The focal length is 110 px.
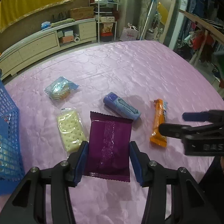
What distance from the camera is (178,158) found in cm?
17.1

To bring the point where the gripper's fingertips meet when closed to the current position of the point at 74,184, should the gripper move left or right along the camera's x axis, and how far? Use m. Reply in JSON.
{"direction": "left", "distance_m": 0.021}

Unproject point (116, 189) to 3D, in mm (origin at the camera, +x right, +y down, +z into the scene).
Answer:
(8, 125, 138)

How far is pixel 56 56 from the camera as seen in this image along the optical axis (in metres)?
1.145

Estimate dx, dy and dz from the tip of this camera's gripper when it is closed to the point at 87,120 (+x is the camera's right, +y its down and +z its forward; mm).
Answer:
(-44, -23, 76)

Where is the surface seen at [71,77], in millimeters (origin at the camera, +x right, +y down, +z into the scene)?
(-113, -101, 274)

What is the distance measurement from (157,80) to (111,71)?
14.0cm

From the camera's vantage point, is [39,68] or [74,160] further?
[39,68]

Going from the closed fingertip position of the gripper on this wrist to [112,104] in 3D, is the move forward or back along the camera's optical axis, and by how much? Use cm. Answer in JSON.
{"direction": "forward", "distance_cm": 8.3}

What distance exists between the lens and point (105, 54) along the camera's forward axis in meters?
0.350

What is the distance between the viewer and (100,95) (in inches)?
9.48

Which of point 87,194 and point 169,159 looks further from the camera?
point 169,159

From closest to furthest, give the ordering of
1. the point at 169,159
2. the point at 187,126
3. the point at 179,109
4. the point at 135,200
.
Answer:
1. the point at 187,126
2. the point at 135,200
3. the point at 169,159
4. the point at 179,109

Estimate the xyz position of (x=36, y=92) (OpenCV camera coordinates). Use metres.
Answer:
(-0.213, -0.058, 0.239)

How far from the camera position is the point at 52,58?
111.4 cm

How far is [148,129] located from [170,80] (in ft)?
0.676

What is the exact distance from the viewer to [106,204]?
0.399 feet

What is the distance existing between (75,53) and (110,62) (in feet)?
0.512

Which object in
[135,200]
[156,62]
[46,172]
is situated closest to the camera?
[46,172]

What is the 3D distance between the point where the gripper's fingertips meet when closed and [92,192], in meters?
0.094

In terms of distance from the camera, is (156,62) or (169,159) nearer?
(169,159)

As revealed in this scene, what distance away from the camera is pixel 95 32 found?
4.151 feet

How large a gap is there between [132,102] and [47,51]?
148.1 cm

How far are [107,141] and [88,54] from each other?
34.6 centimetres

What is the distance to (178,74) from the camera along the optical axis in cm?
32.8

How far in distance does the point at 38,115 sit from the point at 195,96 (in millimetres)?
470

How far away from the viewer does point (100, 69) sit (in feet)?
0.977
